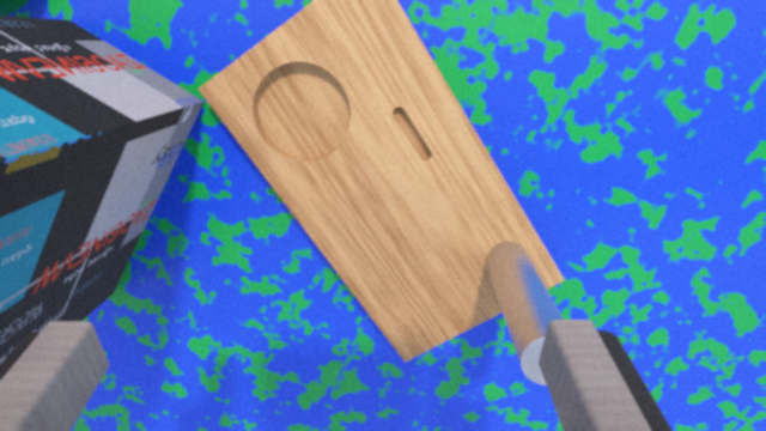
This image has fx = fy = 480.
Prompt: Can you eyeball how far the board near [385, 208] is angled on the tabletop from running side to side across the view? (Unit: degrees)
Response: 56

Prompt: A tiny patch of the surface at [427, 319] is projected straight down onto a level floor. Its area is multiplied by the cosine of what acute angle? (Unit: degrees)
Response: 0

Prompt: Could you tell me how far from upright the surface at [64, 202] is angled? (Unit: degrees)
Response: 0

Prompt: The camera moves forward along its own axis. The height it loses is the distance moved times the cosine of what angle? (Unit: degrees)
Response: 20

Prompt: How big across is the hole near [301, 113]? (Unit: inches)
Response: 1.4

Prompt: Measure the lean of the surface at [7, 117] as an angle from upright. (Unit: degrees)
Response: 0

